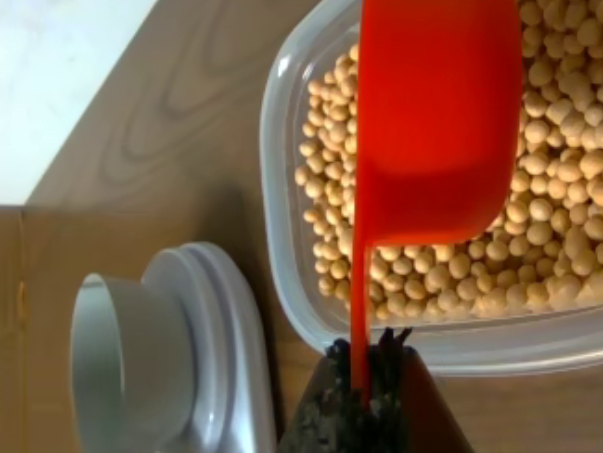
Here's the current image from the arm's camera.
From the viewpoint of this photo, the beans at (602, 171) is 14.6 centimetres away.
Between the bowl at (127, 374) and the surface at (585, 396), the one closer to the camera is the surface at (585, 396).
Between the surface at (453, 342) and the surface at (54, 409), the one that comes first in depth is the surface at (453, 342).
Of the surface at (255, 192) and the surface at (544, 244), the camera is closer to the surface at (544, 244).
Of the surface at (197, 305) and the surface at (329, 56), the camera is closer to the surface at (329, 56).
